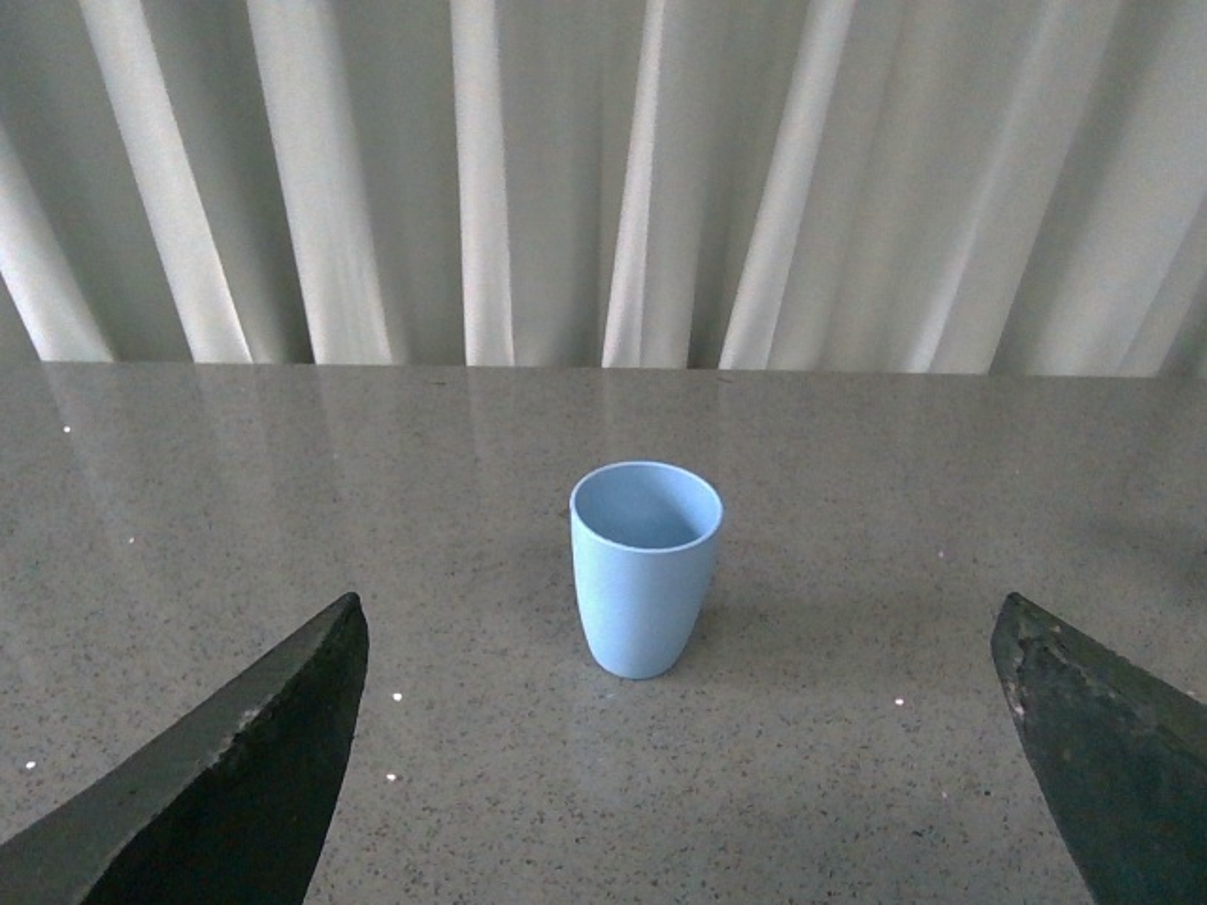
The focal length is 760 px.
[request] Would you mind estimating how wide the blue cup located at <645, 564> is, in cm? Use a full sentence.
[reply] Measured across, the blue cup located at <645, 564> comes to 7.0 centimeters.
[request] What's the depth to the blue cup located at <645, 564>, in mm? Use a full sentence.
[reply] The range from the camera to the blue cup located at <645, 564> is 356 millimeters.
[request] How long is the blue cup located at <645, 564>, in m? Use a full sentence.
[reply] Taking its longest dimension, the blue cup located at <645, 564> measures about 0.118 meters.
